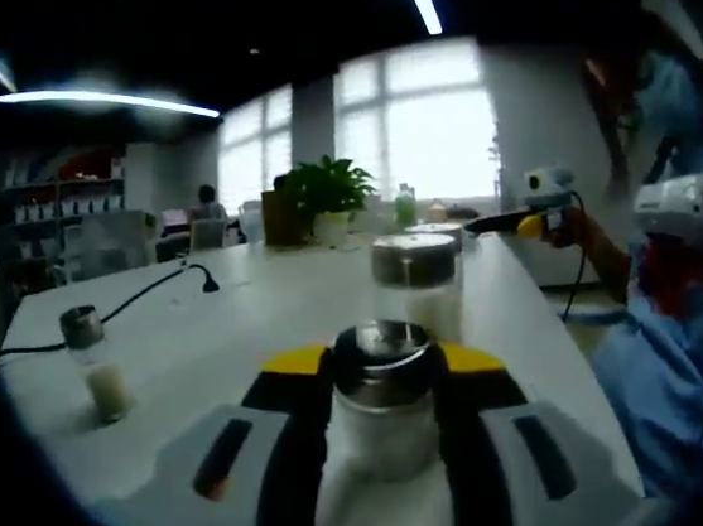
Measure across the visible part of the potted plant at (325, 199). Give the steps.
Actual span ≈ 33.0 cm
Edges: (302, 218), (363, 170)
Span in pixels = √((363 − 302)² + (218 − 170)²) = 78 px
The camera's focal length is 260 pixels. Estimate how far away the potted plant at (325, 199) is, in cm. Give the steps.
Depth = focal length × actual span / span in pixels = 260 × 33.0 / 78 = 110.0 cm
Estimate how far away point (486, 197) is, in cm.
238.0
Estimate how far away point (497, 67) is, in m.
2.134
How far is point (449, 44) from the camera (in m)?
2.263
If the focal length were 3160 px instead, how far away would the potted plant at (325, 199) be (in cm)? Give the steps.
Depth = focal length × actual span / span in pixels = 3160 × 33.0 / 78 = 1336.9 cm
